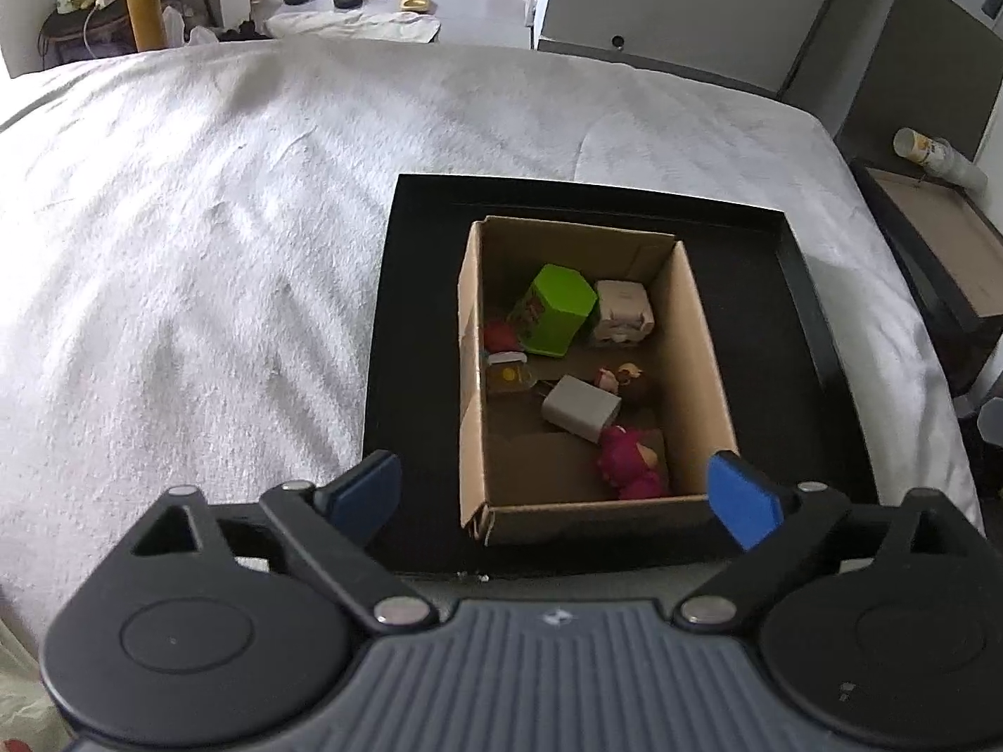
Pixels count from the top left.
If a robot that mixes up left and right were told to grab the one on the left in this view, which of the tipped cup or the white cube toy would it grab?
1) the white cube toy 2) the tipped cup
2
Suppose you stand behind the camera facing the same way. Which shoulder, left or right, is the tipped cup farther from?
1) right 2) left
2
